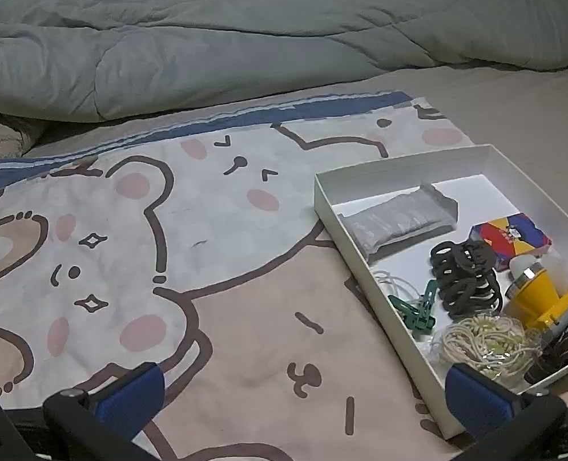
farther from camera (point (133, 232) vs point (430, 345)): Point (133, 232)
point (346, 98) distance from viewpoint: 29.2 inches
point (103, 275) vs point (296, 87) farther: Point (296, 87)
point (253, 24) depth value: 29.9 inches
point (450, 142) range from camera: 24.3 inches
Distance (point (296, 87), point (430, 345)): 23.1 inches
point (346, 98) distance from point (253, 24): 9.4 inches
